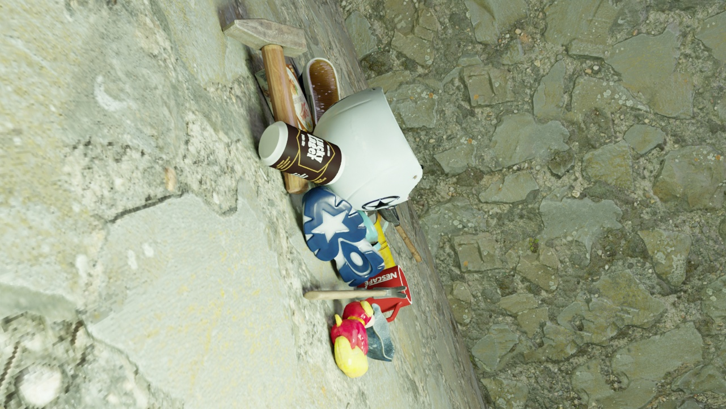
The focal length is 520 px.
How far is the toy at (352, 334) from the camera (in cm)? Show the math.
Opposite edges: (360, 300), (350, 377)
True span parallel to the image plane ≈ 12.7 cm
Span in pixels = √((360 − 350)² + (377 − 300)²) = 78 px
Distance = focal length × true span / span in pixels = 520 × 12.7 / 78 = 84.7 cm
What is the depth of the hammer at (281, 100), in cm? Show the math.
Opposite edges: (238, 19), (306, 190)
True span parallel to the image plane ≈ 31.2 cm
Span in pixels = √((306 − 238)² + (190 − 19)²) = 184 px
Distance = focal length × true span / span in pixels = 520 × 31.2 / 184 = 88.2 cm
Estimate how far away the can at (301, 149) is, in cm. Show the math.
Opposite edges: (260, 137), (343, 168)
True span parallel to the image plane ≈ 14.0 cm
Span in pixels = √((343 − 260)² + (168 − 137)²) = 89 px
Distance = focal length × true span / span in pixels = 520 × 14.0 / 89 = 81.8 cm
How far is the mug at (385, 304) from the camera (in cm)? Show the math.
Opposite edges: (370, 278), (395, 318)
True span parallel to the image plane ≈ 10.1 cm
Span in pixels = √((395 − 370)² + (318 − 278)²) = 47 px
Distance = focal length × true span / span in pixels = 520 × 10.1 / 47 = 111.7 cm
